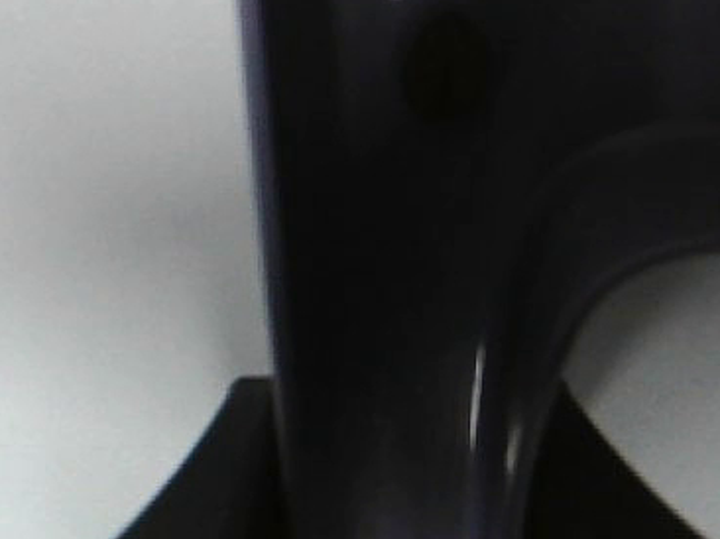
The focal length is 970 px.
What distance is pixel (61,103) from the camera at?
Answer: 115 mm
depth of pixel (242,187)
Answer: 119 mm
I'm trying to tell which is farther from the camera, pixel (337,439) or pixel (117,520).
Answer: pixel (117,520)
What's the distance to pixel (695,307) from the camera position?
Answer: 121 mm
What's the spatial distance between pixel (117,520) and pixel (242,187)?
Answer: 61 mm
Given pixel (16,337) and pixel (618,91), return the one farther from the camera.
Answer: pixel (16,337)
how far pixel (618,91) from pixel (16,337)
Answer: 85 mm
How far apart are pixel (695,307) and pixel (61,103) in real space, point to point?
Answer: 81 mm
